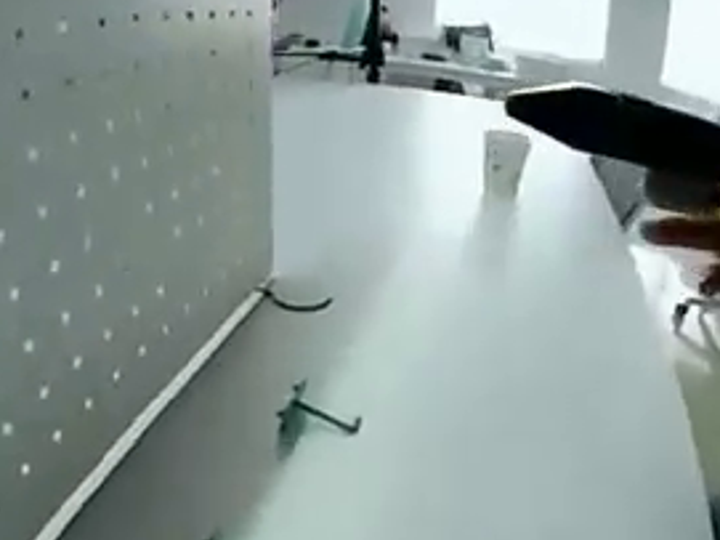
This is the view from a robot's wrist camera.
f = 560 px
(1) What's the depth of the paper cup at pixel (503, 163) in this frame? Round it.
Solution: about 80 cm
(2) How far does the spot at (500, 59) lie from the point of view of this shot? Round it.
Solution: about 361 cm
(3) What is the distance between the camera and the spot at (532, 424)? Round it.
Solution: about 34 cm
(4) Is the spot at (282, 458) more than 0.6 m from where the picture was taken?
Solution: no
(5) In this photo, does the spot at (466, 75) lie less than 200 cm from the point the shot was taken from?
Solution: no
